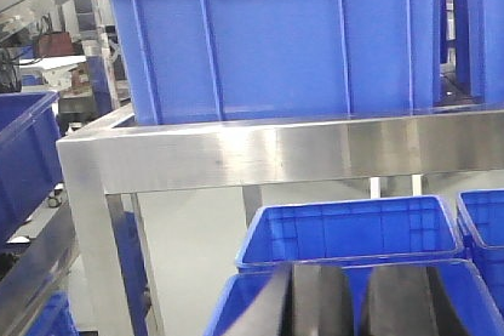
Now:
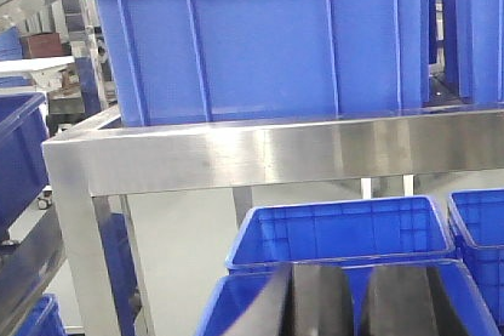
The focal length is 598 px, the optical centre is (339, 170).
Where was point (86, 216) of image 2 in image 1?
[100, 214]
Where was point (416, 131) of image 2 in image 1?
[425, 131]
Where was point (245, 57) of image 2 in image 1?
[257, 57]
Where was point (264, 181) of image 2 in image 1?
[275, 180]
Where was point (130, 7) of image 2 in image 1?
[144, 7]
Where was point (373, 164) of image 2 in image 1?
[382, 163]
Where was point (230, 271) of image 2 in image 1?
[240, 269]
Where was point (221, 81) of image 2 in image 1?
[233, 81]
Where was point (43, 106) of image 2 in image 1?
[54, 105]
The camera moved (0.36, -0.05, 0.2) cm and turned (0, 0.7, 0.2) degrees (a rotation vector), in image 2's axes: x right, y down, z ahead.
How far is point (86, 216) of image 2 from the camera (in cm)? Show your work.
Match in image 1: (100, 214)
Lens distortion: small
Without the rotation = (100, 214) rotated by (0, -0.7, -0.2) degrees = (92, 215)
Disparity in x = 92 - 86 = 6 px, too small to triangulate
Depth ≈ 59.4 cm
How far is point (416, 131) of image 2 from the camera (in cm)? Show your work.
Match in image 1: (425, 131)
Lens distortion: small
Without the rotation = (425, 131) rotated by (0, -0.7, -0.2) degrees = (417, 131)
Disparity in x = 417 - 416 = 1 px, too small to triangulate
Depth ≈ 57.6 cm
